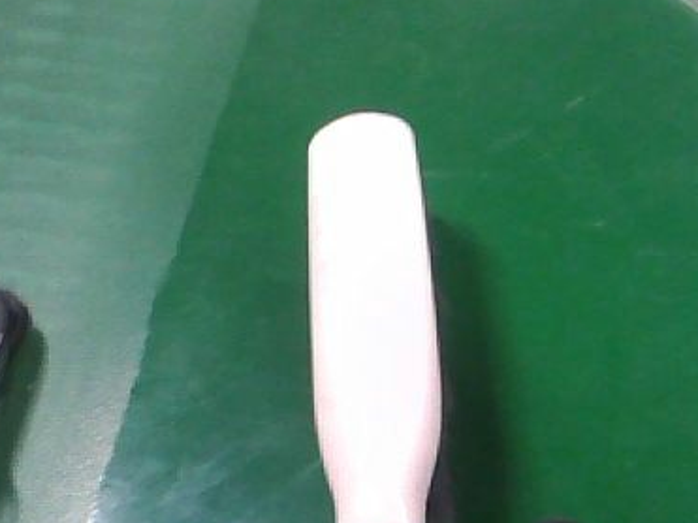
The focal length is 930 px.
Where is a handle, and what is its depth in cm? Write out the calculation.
Pixel: (375, 362)
Endpoints: (328, 480), (429, 476)
Size in pixels = √((429 − 328)² + (480 − 476)²) = 101 px
True size ≈ 2.9 cm
Depth = focal length × true size ÷ size in pixels = 930 × 2.9 ÷ 101 = 26.7 cm
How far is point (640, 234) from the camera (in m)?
0.367
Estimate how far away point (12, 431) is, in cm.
33.7
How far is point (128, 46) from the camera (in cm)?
44.8
